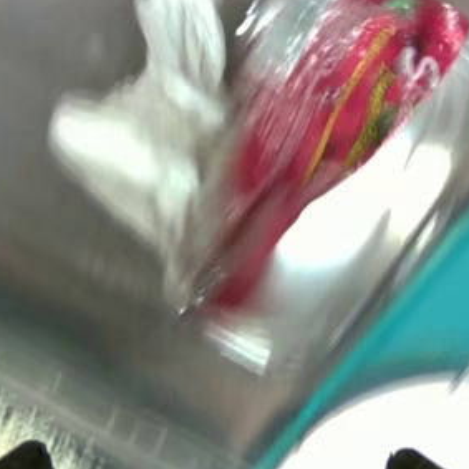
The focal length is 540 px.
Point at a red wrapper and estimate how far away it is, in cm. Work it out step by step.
Position in the image: (355, 45)
Edge pixels: (241, 73), (351, 171)
Span in pixels = √((351 - 241)² + (171 - 73)²) = 147 px
Physical span ≈ 5.4 cm
Depth = focal length × physical span / span in pixels = 540 × 5.4 / 147 = 19.8 cm
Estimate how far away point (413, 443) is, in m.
0.256
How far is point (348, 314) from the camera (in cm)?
24.4
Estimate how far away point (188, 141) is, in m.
0.196
